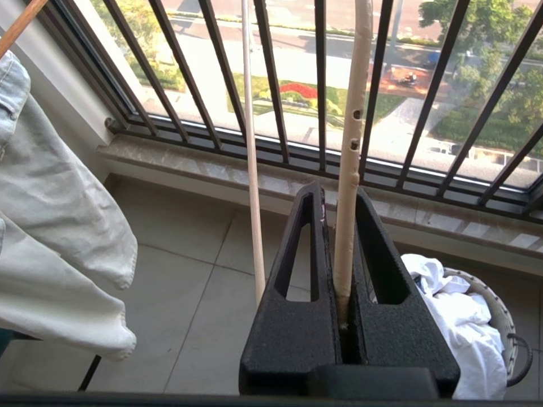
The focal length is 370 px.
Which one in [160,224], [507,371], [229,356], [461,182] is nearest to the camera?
[507,371]

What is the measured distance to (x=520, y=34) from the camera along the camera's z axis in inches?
25.66

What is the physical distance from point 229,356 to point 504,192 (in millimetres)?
1100

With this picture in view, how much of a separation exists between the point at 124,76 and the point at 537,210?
138.6cm

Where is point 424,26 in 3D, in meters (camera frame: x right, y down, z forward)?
(0.298, -0.346, 0.704)

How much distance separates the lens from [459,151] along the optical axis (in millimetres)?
970

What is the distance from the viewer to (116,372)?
140.9 cm

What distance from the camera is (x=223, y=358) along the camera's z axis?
1365 millimetres

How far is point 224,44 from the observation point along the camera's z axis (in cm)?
92.4

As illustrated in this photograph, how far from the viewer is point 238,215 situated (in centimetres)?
156.8

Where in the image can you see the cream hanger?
(350, 147)

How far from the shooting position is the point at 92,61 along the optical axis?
1.252 meters

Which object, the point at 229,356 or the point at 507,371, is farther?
the point at 229,356

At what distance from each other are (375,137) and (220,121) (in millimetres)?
532

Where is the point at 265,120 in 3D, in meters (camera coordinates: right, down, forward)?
(-0.018, -0.265, 1.182)

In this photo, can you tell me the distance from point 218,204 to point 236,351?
1.962ft

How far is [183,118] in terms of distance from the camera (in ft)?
4.400

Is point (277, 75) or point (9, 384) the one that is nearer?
point (277, 75)
